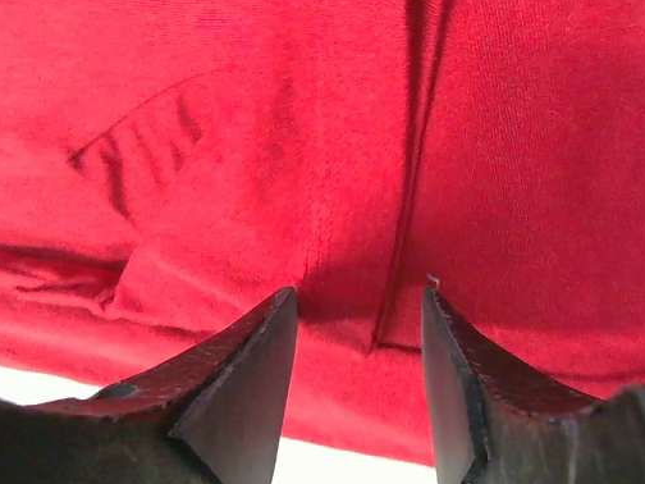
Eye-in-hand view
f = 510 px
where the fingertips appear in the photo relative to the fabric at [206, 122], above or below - Below.
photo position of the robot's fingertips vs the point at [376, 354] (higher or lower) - Higher.
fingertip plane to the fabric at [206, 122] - 4.0 cm.
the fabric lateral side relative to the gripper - Left.
